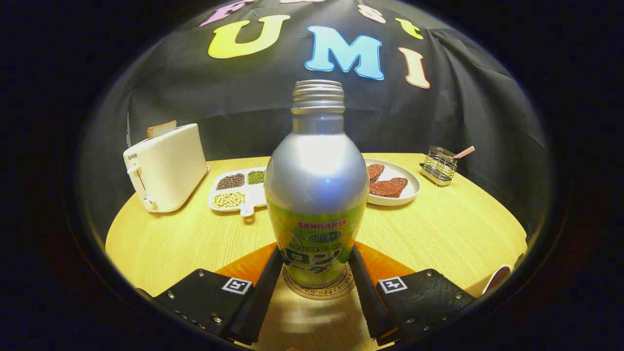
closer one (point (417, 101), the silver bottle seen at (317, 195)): the silver bottle seen at (317, 195)
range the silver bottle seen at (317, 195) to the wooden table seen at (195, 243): 248 millimetres
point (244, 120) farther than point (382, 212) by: 199 millimetres
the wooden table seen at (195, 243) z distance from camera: 181 millimetres
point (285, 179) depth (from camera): 75 millimetres
